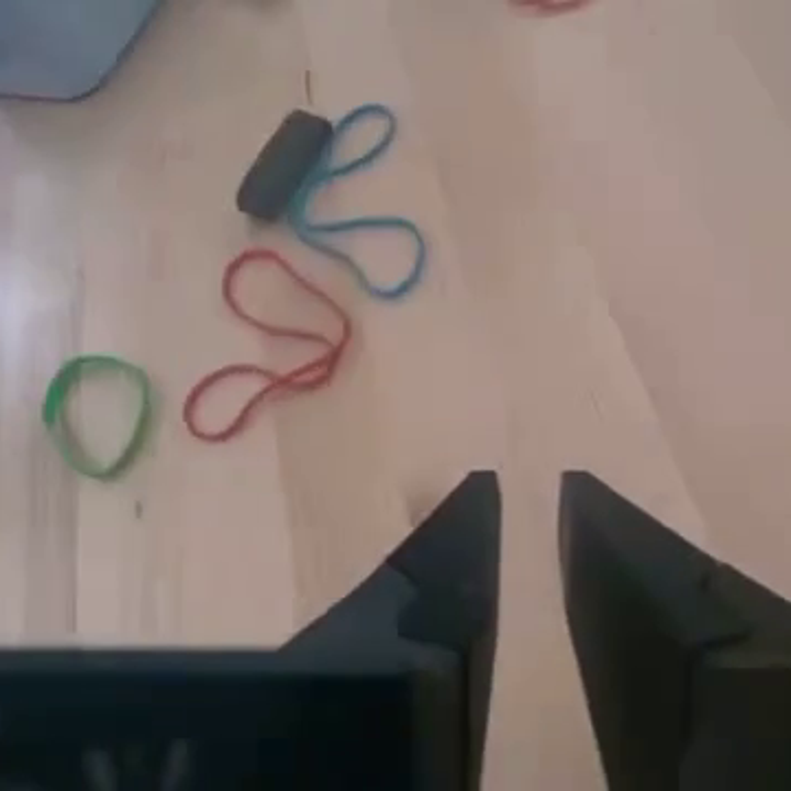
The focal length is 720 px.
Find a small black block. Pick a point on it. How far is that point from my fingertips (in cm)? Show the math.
Where the fingertips would meet: at (537, 516), depth ~ 10.9 cm
Small black block: at (288, 154), depth ~ 33.4 cm
Forward = object depth - fingertip depth = 33.4 - 10.9 = 22.5 cm
Right of the fingertips ~ -9.5 cm
Down from the fingertips ~ -13.1 cm
Total distance = sqrt(forward**2 + right**2 + down**2) = sqrt(22.5**2 + (-9.5)**2 + (-13.1)**2) = 27.7 cm
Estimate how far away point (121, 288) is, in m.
0.348
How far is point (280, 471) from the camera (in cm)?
27.8
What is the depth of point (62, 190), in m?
0.396
